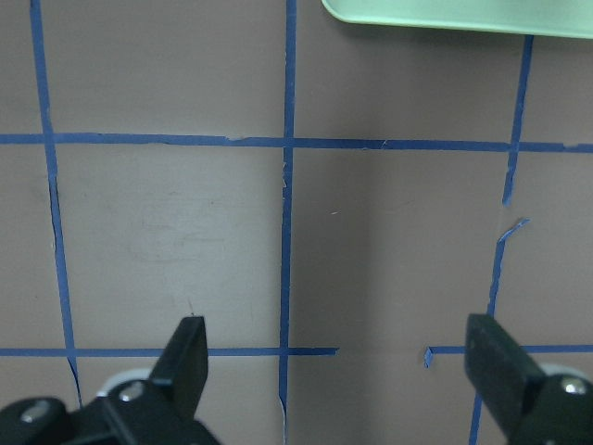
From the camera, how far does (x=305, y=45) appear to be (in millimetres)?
416

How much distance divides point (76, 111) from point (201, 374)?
371mm

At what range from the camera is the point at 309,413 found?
51.5cm

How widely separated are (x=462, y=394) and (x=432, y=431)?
6.1 centimetres

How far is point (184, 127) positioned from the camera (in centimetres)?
42.6

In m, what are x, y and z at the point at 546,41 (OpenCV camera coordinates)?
(0.240, -0.178, 0.428)

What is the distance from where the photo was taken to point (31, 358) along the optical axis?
47.8 cm

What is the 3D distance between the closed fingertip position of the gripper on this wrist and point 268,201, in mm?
300

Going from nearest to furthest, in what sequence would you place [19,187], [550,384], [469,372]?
[550,384], [469,372], [19,187]

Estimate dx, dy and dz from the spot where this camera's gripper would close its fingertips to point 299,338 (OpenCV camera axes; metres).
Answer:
(-0.017, 0.095, 0.331)

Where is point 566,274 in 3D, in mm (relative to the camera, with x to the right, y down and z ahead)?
(298, 61, 491)

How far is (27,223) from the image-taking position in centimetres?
44.1

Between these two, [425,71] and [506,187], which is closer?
[425,71]

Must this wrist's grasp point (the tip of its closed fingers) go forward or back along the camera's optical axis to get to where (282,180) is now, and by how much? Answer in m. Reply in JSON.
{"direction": "forward", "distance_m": 0.285}

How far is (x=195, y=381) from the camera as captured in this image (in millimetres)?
129

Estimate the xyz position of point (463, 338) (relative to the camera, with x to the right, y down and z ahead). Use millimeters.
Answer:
(185, 137, 503)

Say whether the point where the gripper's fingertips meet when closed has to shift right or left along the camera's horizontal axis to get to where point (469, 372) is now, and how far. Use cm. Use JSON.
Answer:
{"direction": "right", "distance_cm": 4.3}

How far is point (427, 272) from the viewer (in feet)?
1.575

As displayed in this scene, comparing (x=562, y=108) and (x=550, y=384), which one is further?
(x=562, y=108)

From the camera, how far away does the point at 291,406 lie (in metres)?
0.511

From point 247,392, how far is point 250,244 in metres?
0.181

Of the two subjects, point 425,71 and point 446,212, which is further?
point 446,212

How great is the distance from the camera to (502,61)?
1.412 feet

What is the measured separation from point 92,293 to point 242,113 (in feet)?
0.818

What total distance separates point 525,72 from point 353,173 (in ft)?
0.654

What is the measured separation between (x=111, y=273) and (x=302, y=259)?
0.664ft

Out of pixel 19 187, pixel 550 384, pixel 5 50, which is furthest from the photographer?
pixel 19 187
